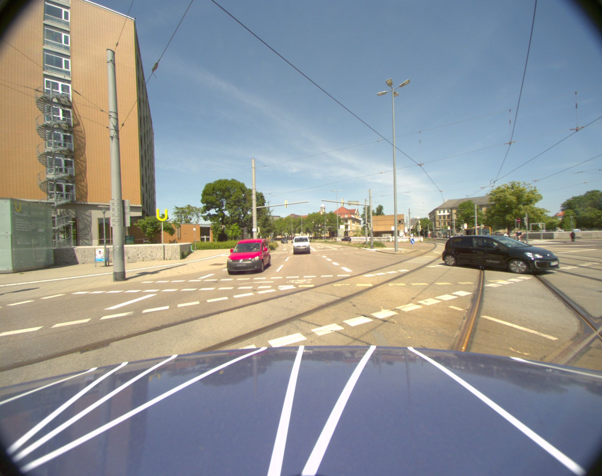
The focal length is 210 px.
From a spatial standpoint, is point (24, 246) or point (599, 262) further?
point (24, 246)

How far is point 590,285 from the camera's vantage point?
6131 mm

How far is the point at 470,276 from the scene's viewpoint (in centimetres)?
775

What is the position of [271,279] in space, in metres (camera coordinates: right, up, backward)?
(-1.33, -1.72, -9.20)

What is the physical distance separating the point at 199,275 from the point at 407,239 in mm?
44361

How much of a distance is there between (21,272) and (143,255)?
619 cm

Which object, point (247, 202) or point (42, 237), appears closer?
point (42, 237)

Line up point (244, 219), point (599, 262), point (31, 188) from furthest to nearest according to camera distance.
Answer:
1. point (244, 219)
2. point (31, 188)
3. point (599, 262)

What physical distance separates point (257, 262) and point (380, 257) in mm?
9337

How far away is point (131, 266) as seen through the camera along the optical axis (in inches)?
606

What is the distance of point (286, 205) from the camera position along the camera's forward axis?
2429cm

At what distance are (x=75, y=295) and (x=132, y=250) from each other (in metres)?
10.9

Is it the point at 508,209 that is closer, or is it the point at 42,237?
the point at 42,237

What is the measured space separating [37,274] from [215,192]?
54.1 meters

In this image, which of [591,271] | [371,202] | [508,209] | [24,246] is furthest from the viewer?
[508,209]

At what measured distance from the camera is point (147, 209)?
154 ft

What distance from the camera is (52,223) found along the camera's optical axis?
1479 cm

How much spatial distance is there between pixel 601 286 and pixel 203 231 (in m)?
54.7

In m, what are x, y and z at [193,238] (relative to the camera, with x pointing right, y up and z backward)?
(-22.22, 0.33, -43.24)

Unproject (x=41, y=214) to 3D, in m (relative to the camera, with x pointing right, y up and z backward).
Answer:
(-17.10, 1.68, -13.86)

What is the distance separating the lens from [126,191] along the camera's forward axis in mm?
34003

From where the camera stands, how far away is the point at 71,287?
8.96m

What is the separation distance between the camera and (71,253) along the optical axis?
1582 centimetres
